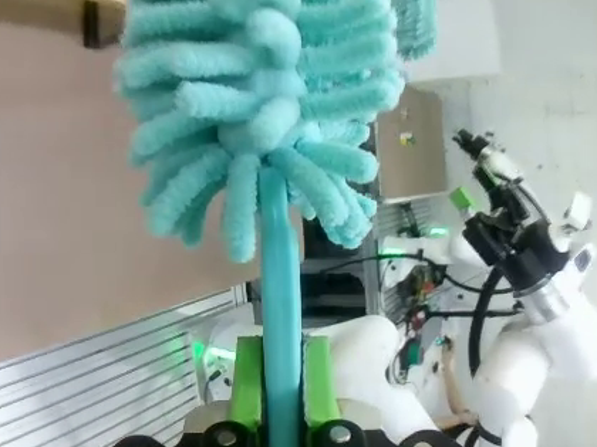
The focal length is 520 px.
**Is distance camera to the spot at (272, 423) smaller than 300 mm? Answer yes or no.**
yes

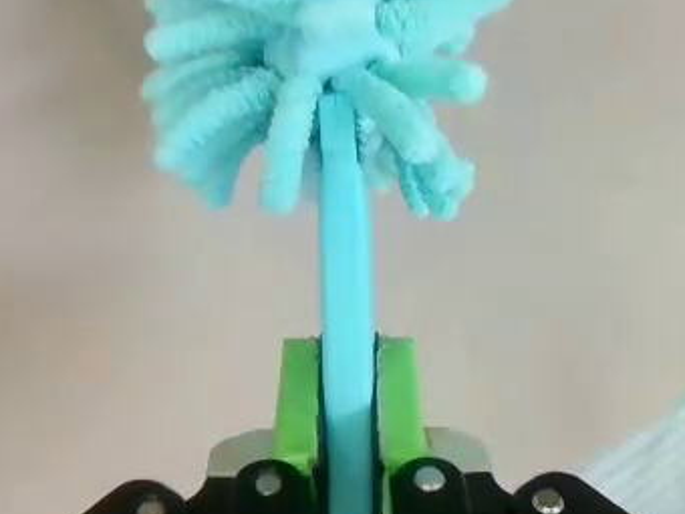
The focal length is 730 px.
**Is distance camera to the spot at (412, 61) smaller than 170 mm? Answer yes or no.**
yes

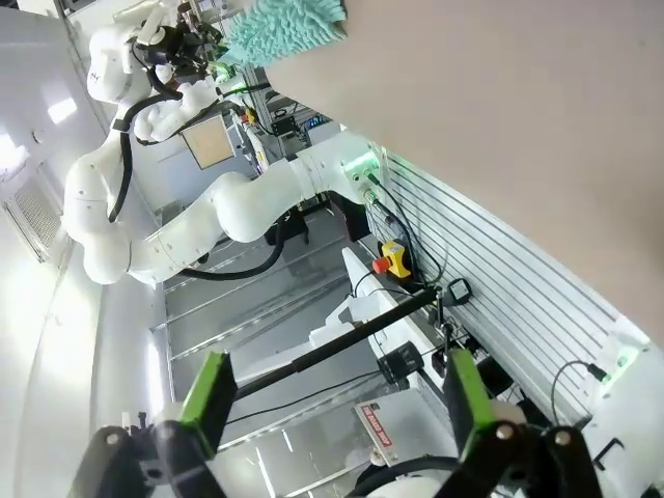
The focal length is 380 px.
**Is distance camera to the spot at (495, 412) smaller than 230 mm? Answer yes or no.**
yes

